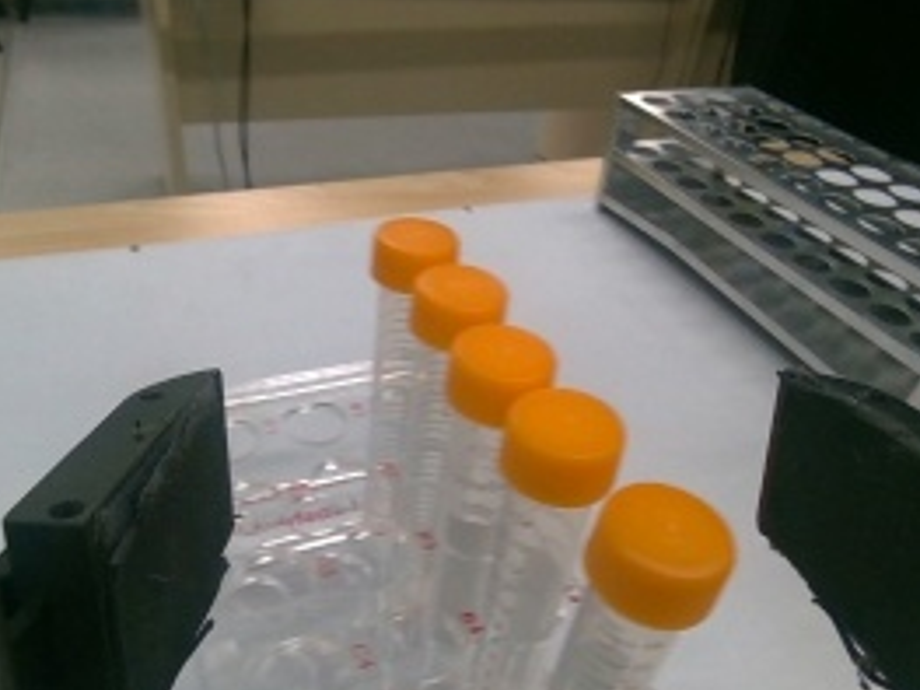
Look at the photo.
- What's the actual width across the orange cap at x=659, y=551?
- 1.9 centimeters
